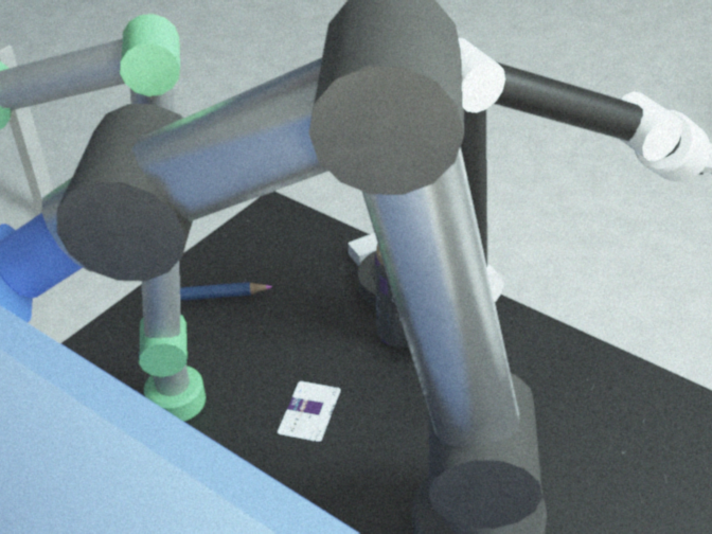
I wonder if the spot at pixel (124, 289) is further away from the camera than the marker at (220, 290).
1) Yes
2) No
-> 1) Yes
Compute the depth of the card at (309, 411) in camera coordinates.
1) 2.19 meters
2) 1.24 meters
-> 2) 1.24 meters
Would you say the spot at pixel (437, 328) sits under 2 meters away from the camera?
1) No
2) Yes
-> 2) Yes
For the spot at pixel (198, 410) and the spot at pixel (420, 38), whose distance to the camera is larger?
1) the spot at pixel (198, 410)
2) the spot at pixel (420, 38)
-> 1) the spot at pixel (198, 410)
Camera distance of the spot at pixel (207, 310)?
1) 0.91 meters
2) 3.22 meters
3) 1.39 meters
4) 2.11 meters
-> 3) 1.39 meters
